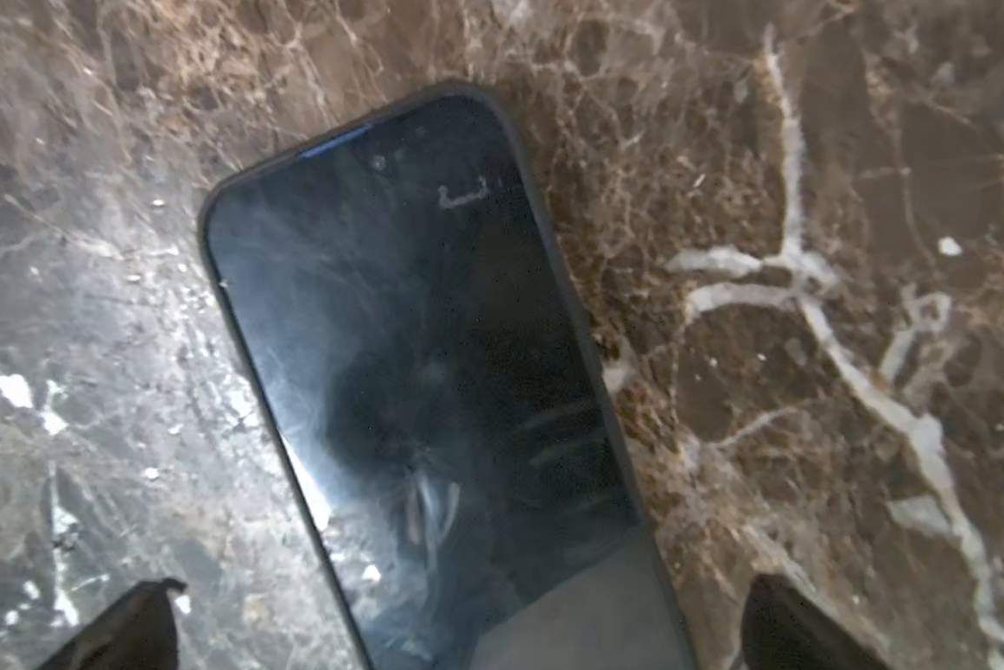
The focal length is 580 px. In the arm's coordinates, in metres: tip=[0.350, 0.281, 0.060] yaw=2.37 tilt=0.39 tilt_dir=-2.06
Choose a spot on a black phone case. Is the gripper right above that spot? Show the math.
Black phone case: at (581, 324)
Going straight down, the gripper lands at: (469, 508)
Offset right in the picture ≈ 0.023 m
Offset up in the picture ≈ 0.039 m
Picture right, in the arm's axes = (cos(yaw), sin(yaw)) = (cos(2.37), sin(2.37)) = (-0.717, 0.697)
Picture up, in the arm's axes = (-sin(yaw), cos(yaw)) = (-0.697, -0.717)
Move = offset right × picture right + offset up × picture up = 0.023 × (-0.717, 0.697) + 0.039 × (-0.697, -0.717) = (-0.044, -0.012) m
New position = tip + move = (0.350, 0.281) + (-0.044, -0.012) = (0.306, 0.269) m
Distance to move = √((-0.044)² + (-0.012)²) = 0.046 m
Lined up (within 0.02 m)? 0.046 ≥ 0.02, so no
